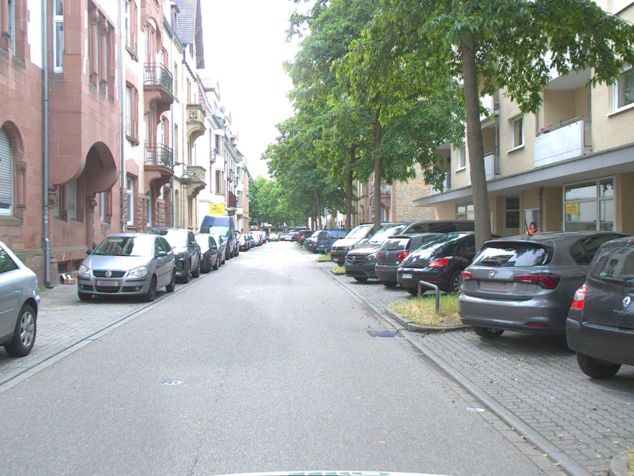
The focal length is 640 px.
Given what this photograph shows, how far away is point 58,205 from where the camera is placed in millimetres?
18745

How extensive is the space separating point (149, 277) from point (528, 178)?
46.0 ft

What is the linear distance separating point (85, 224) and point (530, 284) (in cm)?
1606

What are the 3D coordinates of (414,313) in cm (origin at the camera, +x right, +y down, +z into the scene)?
(171, 126, 1127)

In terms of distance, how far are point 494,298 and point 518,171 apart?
19669mm

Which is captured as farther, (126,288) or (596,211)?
(596,211)

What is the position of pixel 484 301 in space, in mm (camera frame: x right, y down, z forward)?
(2252, 814, 8683)

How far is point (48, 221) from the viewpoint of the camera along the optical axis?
55.5 ft

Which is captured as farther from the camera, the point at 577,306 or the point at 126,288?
the point at 126,288

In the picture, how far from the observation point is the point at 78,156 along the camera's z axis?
1694 centimetres

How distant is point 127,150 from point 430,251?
1561 centimetres

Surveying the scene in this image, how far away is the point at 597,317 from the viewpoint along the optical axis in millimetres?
6465

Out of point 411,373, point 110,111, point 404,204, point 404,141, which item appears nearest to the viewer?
point 411,373

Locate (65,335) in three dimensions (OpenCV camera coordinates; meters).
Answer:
(-3.61, 1.34, 9.12)

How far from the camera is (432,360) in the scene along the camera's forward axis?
26.5 ft

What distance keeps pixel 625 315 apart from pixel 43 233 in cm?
1481

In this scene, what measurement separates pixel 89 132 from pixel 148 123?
42.6 feet

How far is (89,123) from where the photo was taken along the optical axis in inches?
693

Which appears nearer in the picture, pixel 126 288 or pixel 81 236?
pixel 126 288

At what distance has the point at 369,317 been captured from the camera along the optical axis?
11.9 m

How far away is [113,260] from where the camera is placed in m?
13.9

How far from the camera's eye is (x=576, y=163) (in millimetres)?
18581

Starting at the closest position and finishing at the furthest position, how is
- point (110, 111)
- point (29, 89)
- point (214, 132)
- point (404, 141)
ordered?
point (29, 89), point (110, 111), point (404, 141), point (214, 132)
